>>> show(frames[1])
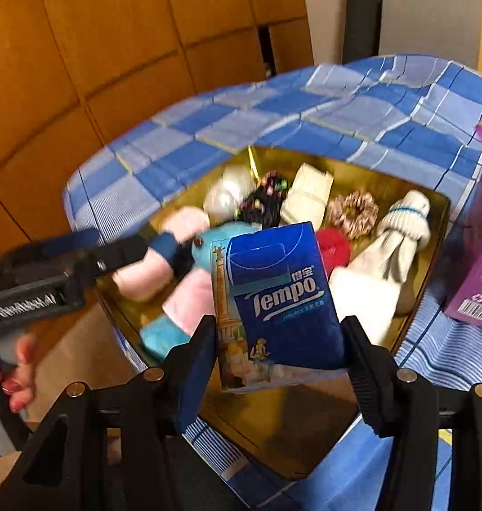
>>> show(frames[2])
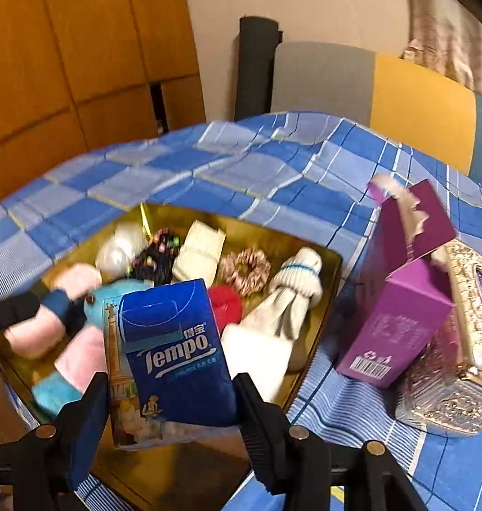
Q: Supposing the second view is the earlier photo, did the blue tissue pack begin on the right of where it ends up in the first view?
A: No
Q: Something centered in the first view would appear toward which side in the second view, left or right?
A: Left
